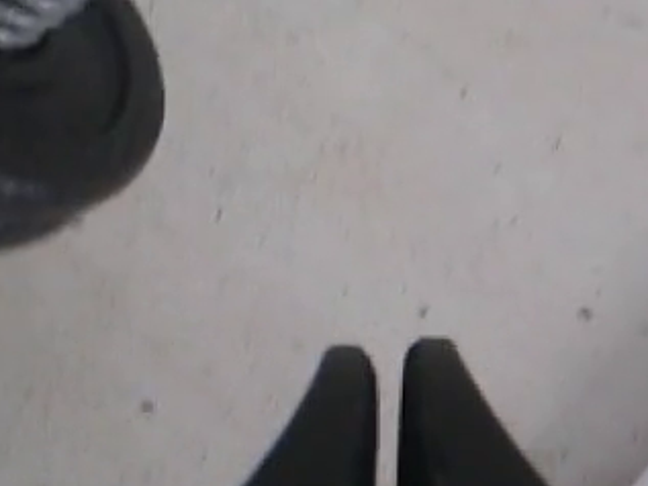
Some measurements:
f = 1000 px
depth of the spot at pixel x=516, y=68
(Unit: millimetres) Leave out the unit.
278
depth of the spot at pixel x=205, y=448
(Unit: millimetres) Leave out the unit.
276
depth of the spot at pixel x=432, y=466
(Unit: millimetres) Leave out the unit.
90
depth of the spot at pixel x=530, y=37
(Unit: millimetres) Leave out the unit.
280
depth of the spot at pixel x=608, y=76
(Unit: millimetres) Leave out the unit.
271
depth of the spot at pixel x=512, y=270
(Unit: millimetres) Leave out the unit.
265
